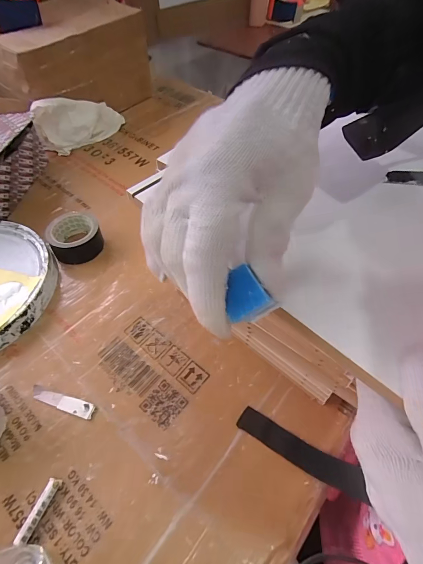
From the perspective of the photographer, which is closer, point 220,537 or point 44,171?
point 220,537

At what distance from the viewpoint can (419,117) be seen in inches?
8.39

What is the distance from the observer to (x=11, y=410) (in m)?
0.42

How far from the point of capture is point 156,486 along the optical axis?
38.7cm

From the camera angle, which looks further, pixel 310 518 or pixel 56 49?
pixel 56 49

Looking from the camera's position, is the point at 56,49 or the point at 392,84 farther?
the point at 56,49

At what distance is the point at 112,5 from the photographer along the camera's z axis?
73.1cm

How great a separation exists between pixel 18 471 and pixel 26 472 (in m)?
0.01

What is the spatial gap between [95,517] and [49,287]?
337mm

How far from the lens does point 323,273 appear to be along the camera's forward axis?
0.22m

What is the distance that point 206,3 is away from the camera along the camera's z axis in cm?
109.6

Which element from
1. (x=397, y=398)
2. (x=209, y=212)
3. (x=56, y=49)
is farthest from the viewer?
(x=56, y=49)

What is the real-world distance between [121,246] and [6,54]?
0.48m

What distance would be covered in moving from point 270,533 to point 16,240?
0.60 meters

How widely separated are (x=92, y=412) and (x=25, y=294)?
232 millimetres

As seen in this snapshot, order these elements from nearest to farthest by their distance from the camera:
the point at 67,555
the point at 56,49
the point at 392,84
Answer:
1. the point at 392,84
2. the point at 67,555
3. the point at 56,49

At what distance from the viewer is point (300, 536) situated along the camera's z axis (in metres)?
0.37

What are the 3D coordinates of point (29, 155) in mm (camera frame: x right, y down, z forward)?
(-406, -283, 666)

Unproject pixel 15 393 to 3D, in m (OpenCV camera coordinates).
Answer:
(-0.276, 0.156, 0.438)

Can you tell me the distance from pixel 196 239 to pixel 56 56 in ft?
2.64

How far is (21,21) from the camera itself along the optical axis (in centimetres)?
66.9

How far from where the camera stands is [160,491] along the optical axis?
38.5cm

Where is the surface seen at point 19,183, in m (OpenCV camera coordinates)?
(-0.417, -0.214, 0.649)
